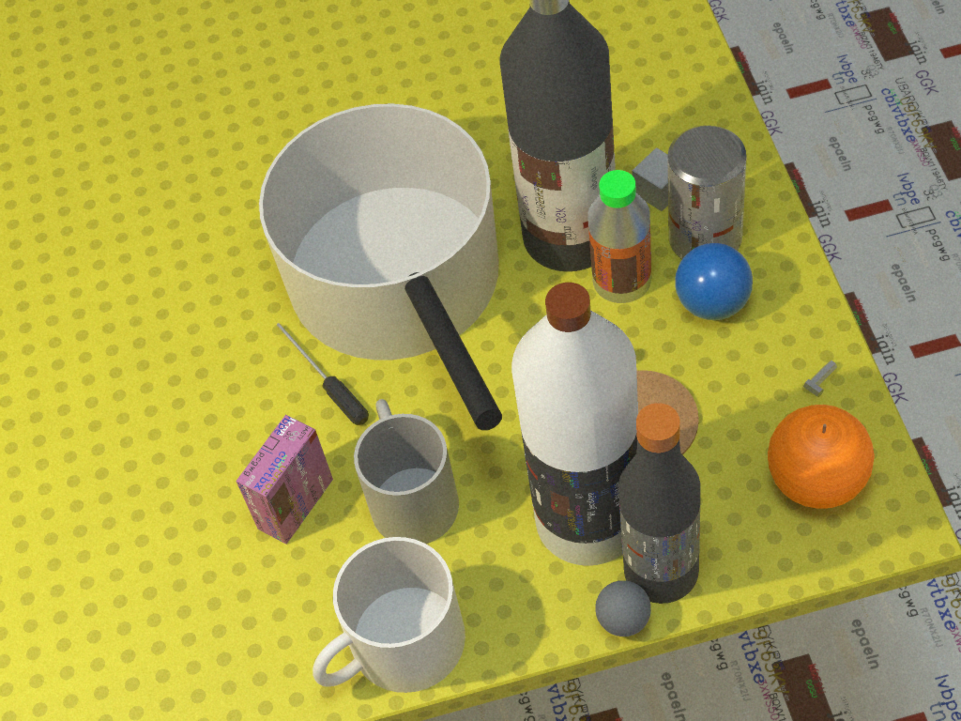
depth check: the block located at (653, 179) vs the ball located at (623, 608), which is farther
block
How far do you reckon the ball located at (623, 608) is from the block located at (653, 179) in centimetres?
43
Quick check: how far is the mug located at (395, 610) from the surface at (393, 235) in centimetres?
38
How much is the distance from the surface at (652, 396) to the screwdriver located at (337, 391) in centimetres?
27
